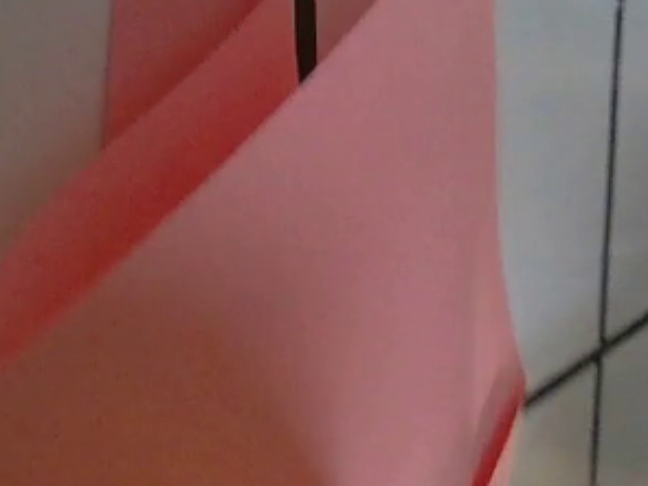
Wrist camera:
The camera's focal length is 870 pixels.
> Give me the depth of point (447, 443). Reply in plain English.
Roughly 14cm from the viewpoint.
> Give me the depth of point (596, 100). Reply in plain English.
Roughly 18cm from the viewpoint.
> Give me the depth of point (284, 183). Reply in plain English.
Roughly 11cm from the viewpoint.
